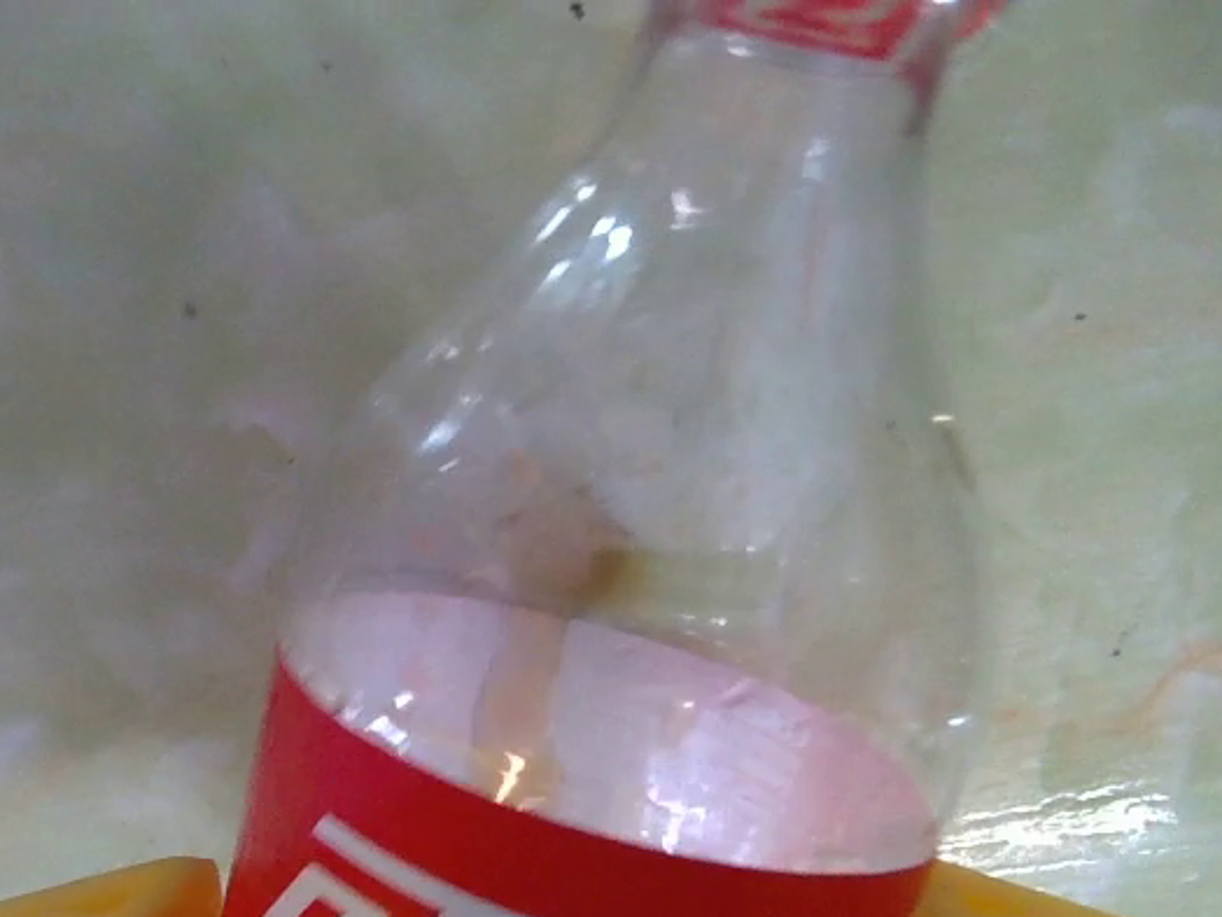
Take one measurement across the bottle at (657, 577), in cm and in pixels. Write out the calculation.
Real size ≈ 8.8 cm
Edge pixels: (314, 509), (982, 642)
Size in pixels = √((982 − 314)² + (642 − 509)²) = 681 px
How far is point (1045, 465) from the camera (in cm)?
11.6
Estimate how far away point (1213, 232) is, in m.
0.111
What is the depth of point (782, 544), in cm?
11.6
